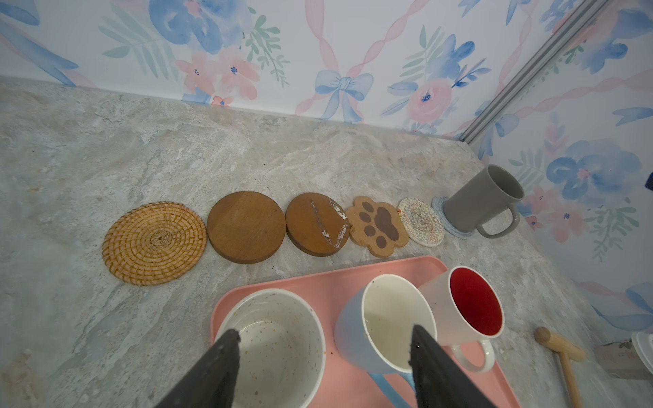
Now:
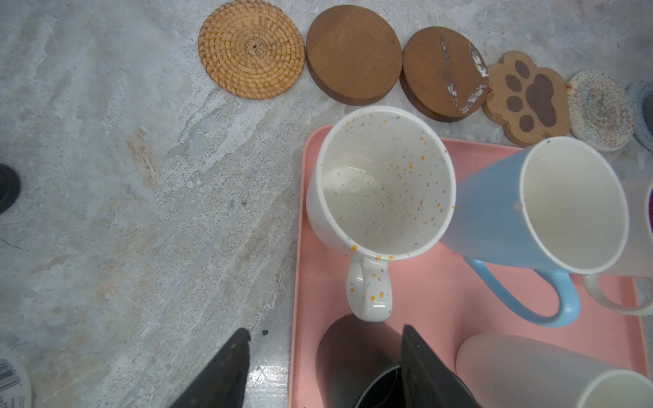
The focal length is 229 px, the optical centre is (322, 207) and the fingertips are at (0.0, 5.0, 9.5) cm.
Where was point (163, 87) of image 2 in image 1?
[58, 299]
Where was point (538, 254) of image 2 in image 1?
[385, 364]
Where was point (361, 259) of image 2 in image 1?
out of view
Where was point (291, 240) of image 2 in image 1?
out of view
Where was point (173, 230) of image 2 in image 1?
out of view
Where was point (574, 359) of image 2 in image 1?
out of view
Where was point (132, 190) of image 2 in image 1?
out of view
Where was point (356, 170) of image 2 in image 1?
[262, 322]
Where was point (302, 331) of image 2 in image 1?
out of view
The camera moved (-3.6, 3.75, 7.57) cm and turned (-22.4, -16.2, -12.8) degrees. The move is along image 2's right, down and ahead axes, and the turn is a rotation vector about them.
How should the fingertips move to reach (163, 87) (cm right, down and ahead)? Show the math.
In image 1: (58, 299)
Lens distortion: small, but non-square pixels can throw off triangulation
Depth by eye ~ 22.1 cm
Right of the camera ~ -15.4 cm
Down from the camera ~ -10.9 cm
From the fingertips = (right, down, depth) - fingertips = (-15.4, -10.9, 22.1) - (0.0, 5.0, 9.5) = (-15.4, -15.9, 12.6) cm
Is that point where the fingertips would close? no
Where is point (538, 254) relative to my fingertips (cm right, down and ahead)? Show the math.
In image 1: (385, 364)
Lens distortion: small
Corrected for the turn = (385, 364) rotated by (22.4, 16.2, 12.8) degrees = (418, 280)
Disparity in x = 418 - 538 = -120 px
Pixels from centre = 418 - 322 = 96 px
Depth = (focal length * move right - pixels from centre * move ahead) / disparity = (229 * (-3.6) - 96 * 7.57) / (-120) = (-824.4 - 726.72) / (-120) = -1551.12 / (-120) = 12.9 cm
Right of the camera ~ 12.3 cm
Down from the camera ~ 2.5 cm
From the fingertips = (right, down, depth) - fingertips = (12.3, 2.5, 12.9) - (0.0, 5.0, 9.5) = (12.3, -2.5, 3.4) cm
Is that point where the fingertips would close? no
